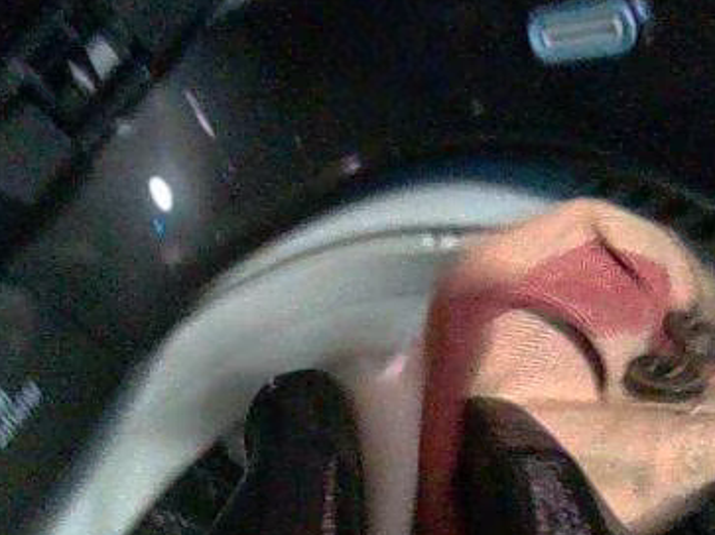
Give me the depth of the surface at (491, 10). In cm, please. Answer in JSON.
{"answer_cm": 29.4}
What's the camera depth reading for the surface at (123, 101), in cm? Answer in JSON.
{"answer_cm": 33.2}
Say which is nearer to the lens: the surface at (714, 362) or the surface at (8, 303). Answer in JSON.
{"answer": "surface at (714, 362)"}
